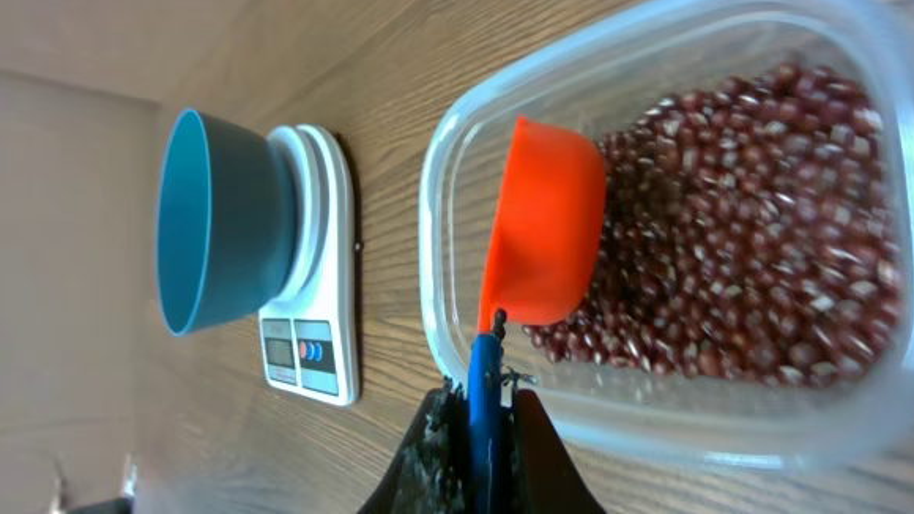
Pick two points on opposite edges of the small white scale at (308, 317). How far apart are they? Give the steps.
Real span ≈ 21.3 cm
Edge pixels: (302, 125), (310, 396)
Span in the image = √((310 − 302)² + (396 − 125)²) = 271 px
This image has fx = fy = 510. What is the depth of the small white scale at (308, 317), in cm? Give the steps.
Depth = focal length × real span ÷ span in the image = 510 × 21.3 ÷ 271 = 40.1 cm
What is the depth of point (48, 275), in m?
0.907
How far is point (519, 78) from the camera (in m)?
0.170
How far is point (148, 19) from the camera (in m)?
0.674
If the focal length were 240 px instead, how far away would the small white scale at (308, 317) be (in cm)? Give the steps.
Depth = focal length × real span ÷ span in the image = 240 × 21.3 ÷ 271 = 18.9 cm
